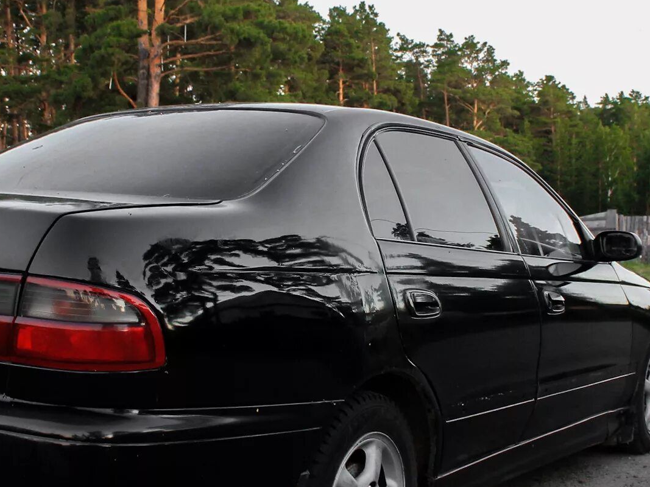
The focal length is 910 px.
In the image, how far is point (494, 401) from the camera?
3.42 m

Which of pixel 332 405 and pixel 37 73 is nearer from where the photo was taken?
pixel 332 405

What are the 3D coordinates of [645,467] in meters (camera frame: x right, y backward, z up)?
(1.67, -4.91, -1.17)

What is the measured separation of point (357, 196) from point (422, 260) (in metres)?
0.34

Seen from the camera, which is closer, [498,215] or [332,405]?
[332,405]

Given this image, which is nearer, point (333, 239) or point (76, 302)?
point (76, 302)

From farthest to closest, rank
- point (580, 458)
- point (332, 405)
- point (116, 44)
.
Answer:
point (116, 44) → point (580, 458) → point (332, 405)

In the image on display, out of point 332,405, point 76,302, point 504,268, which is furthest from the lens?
point 504,268

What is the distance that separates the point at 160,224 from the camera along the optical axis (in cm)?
226

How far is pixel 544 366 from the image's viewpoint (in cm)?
379

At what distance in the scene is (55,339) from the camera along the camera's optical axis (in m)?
2.12

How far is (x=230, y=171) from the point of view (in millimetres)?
2774

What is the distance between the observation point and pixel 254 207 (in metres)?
2.53

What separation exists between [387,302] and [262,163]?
0.58 m

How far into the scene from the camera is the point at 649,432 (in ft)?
17.0

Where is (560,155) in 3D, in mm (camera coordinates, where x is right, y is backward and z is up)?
(17279, -67905, 6508)

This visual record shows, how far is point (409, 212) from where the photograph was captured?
3.20 metres

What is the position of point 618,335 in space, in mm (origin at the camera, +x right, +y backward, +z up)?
(1421, -4541, -447)

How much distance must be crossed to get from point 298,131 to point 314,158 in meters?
0.20

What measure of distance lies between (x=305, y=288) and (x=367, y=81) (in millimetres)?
51843

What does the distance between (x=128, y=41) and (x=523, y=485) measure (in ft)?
88.8

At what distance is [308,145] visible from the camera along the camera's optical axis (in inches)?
115

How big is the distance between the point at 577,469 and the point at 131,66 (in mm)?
28032
